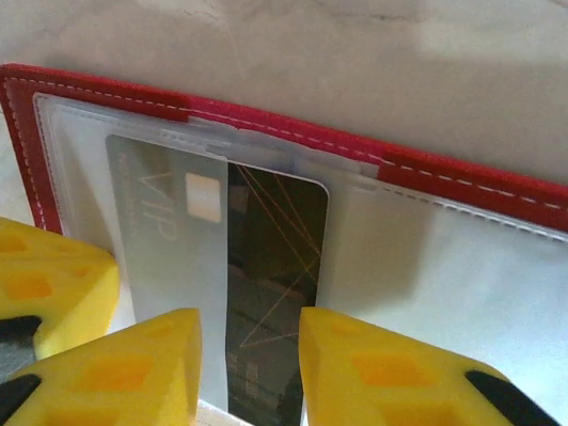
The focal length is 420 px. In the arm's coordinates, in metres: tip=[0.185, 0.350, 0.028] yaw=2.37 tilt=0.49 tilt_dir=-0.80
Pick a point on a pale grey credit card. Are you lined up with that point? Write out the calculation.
Pale grey credit card: pixel (168, 234)
Spot straight below the gripper: (265, 305)
Gap right in the picture ~ -0.026 m
Gap up in the picture ~ 0.012 m
Picture right, in the arm's axes = (cos(yaw), sin(yaw)) = (cos(2.37), sin(2.37)) = (-0.717, 0.697)
Picture up, in the arm's axes = (-sin(yaw), cos(yaw)) = (-0.697, -0.717)
Move = gap right * picture right + gap up * picture up = -0.026 * (-0.717, 0.697) + 0.012 * (-0.697, -0.717) = (0.010, -0.027) m
Goal = tip + move = (0.185, 0.350) + (0.010, -0.027) = (0.195, 0.323) m
Distance to move = sqrt(0.010**2 + (-0.027)**2) = 0.029 m
Lined up (within 0.02 m)? 0.029 >= 0.02, so no
